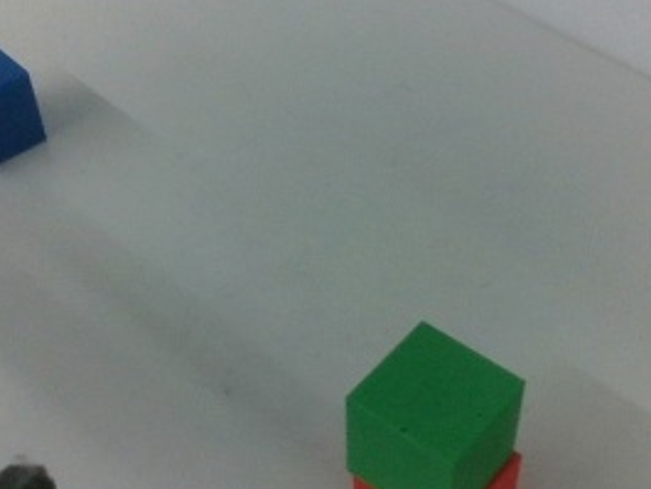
Which is nearer in depth, the surface at <509, 50> or the surface at <463, 310>?

the surface at <463, 310>

Along the optical axis, what's the offset from the surface at <168, 441> to the surface at <293, 187>? Report lengths in mm.

112 millimeters

Tell me the distance between the camera and the surface at <207, 195>. Report lengths in mm.

635 millimeters

How far off is the surface at <347, 74> from whoever took this picture? Report lengths in mm.

703 millimeters

Find the distance between the surface at <121, 251> and the camera. Report lengths in mm.

609 millimeters

